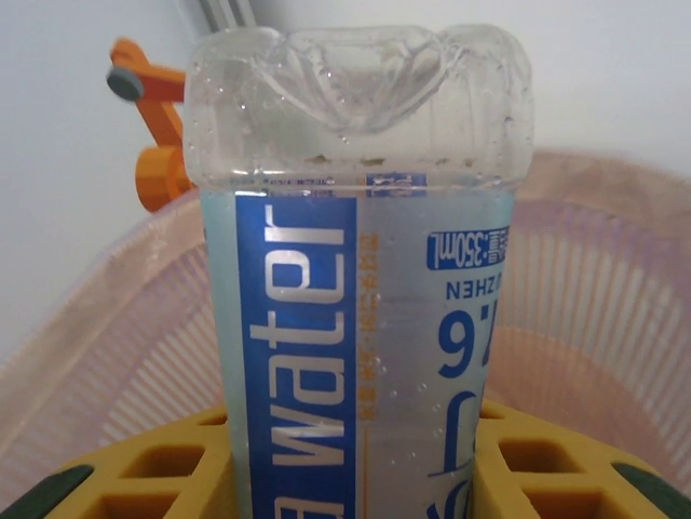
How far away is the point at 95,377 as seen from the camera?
179 mm

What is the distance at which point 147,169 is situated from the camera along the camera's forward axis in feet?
1.042

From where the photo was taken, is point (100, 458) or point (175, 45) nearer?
point (100, 458)

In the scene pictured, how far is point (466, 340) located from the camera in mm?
60

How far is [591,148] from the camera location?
12.41 inches

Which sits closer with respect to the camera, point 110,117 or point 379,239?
point 379,239

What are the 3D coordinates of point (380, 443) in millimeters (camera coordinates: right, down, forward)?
(6, 26, 59)

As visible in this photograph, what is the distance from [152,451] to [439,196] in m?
0.062

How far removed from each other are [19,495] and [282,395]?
15.3 cm

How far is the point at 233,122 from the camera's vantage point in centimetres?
6.0

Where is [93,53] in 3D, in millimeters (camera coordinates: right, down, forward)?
(-161, -134, 273)

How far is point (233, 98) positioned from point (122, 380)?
0.568 ft

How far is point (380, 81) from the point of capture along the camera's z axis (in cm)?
5.9

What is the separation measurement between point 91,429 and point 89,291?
0.190 feet

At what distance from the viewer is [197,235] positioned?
0.216 metres

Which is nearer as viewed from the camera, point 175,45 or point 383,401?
point 383,401

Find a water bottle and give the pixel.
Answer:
[355, 270]

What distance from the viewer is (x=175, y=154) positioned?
335 millimetres
